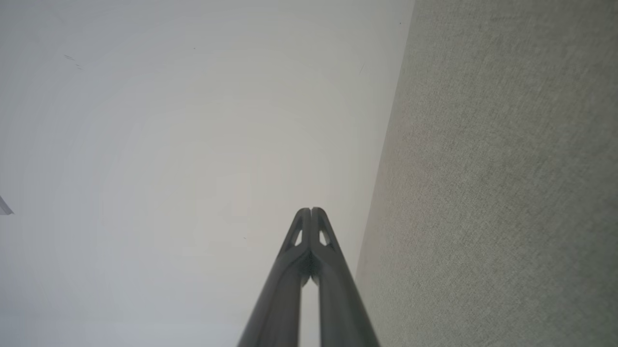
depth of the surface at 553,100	4.8in
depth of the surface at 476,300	7.1in
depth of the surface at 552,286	4.9in
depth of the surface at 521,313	5.6in
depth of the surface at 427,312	9.8in
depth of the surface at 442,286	8.8in
